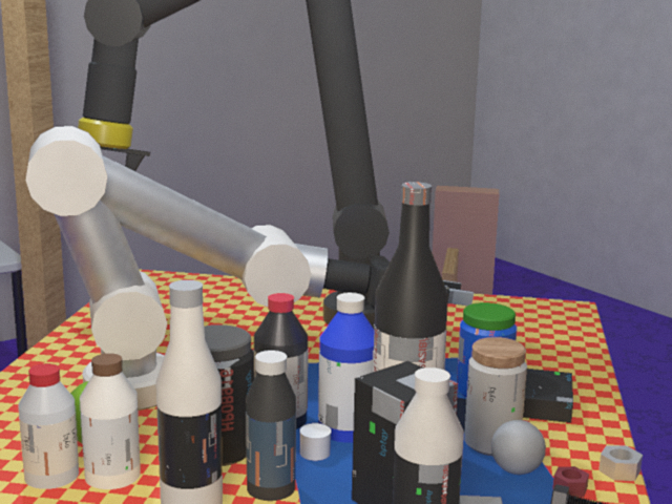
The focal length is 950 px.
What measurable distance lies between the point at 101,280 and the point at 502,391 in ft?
1.545

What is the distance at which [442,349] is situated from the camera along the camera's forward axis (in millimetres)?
990

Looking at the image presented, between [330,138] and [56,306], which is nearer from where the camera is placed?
[330,138]

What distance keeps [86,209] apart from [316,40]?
0.425 metres

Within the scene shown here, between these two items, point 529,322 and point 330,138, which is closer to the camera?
point 330,138

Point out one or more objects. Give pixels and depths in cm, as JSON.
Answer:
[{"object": "box", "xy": [548, 396], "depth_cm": 113.1}, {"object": "bottle", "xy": [271, 431], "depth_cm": 92.4}]

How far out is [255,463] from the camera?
3.081 feet

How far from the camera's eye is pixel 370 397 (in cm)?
89.9

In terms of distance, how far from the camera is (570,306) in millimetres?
1522

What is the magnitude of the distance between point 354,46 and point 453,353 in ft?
1.461

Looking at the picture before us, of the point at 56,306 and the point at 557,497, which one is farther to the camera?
the point at 56,306

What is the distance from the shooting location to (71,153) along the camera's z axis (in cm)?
103.5

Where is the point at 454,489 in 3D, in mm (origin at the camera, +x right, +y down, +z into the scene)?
(103, 207, 828)

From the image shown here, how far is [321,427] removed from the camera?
1.041 m

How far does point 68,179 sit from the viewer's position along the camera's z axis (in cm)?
104.2

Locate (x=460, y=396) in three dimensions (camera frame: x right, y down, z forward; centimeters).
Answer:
(15.5, 18.0, 118.9)

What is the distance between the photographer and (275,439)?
928 mm
